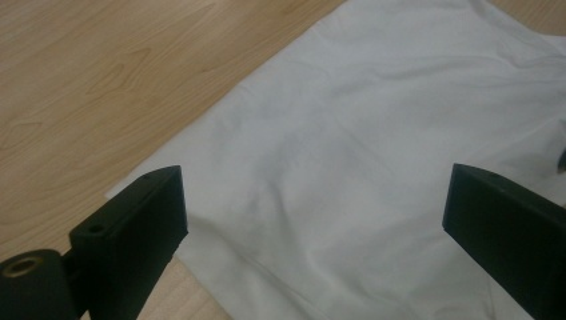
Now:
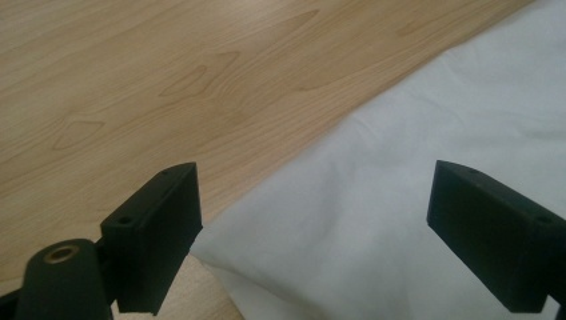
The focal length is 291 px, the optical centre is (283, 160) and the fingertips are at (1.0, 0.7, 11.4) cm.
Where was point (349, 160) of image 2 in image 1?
[234, 117]
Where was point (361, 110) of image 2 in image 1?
[246, 78]
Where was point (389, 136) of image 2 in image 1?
[268, 95]
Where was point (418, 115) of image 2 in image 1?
[293, 75]
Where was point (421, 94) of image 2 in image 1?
[295, 58]
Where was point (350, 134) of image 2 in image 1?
[234, 97]
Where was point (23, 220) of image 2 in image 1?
out of view
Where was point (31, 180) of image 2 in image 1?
out of view
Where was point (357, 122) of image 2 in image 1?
[241, 88]
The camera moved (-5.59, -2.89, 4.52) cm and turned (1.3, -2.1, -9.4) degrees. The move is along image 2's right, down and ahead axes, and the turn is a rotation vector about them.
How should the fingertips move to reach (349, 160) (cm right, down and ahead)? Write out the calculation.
Match in image 1: (234, 117)
Lens distortion: small
Without the rotation = (234, 117) rotated by (-1.3, 2.1, 9.4) degrees = (252, 117)
Shift in x = 252 - 349 = -97 px
Pixels from centre = 252 - 283 = -31 px
Depth = (focal length · move right - pixels from centre · move ahead) / shift = (291 · (-5.59) - (-31) · 4.52) / (-97) = (-1626.69 - (-140.12)) / (-97) = -1486.57 / (-97) = 15.3 cm
Right of the camera = (x - centre x) · depth / focal length = (349 - 283) · 15.3 / 291 = 3.5 cm
Down from the camera = (y - centre y) · depth / focal length = (160 - 160) · 15.3 / 291 = 0.0 cm
From the fingertips = (right, down, depth) - fingertips = (3.5, 0.0, 15.3) - (1.0, 0.7, 11.4) = (2.5, -0.7, 3.9) cm
Between the fingers? no
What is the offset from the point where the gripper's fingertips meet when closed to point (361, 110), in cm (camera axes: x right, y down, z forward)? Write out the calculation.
Match in image 1: (246, 78)
Lens distortion: small
Without the rotation = (246, 78) rotated by (-1.3, 2.1, 9.4) degrees = (270, 81)
Shift in x = 270 - 361 = -91 px
Pixels from centre = 270 - 283 = -13 px
Depth = (focal length · move right - pixels from centre · move ahead) / shift = (291 · (-5.59) - (-13) · 4.52) / (-91) = (-1626.69 - (-58.76)) / (-91) = -1567.93 / (-91) = 17.2 cm
Right of the camera = (x - centre x) · depth / focal length = (361 - 283) · 17.2 / 291 = 4.6 cm
Down from the camera = (y - centre y) · depth / focal length = (110 - 160) · 17.2 / 291 = -3.0 cm
From the fingertips = (right, down, depth) - fingertips = (4.6, -3.0, 17.2) - (1.0, 0.7, 11.4) = (3.6, -3.7, 5.8) cm
Between the fingers? no
